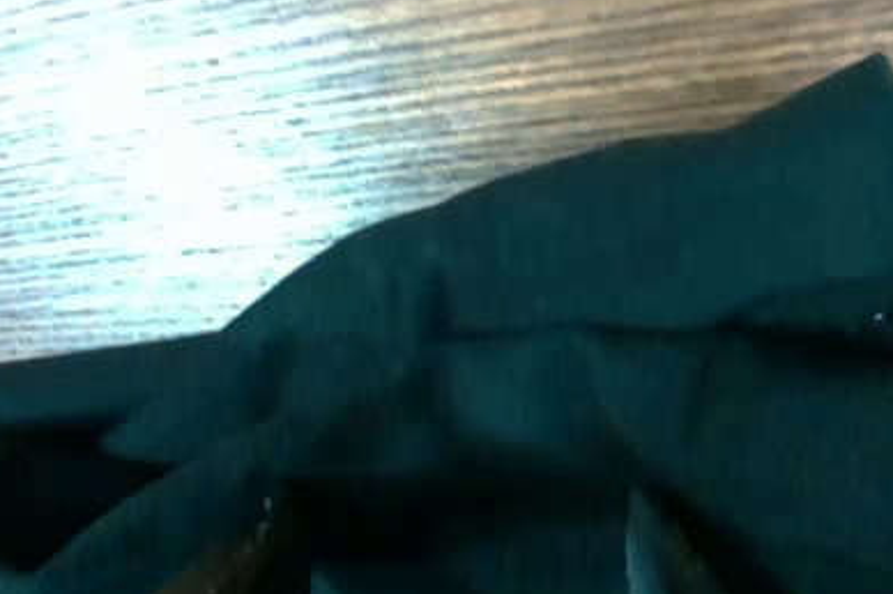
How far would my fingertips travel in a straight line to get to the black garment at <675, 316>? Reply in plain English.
Straight-line range from the fingertips to the black garment at <675, 316>: 3.6 cm.
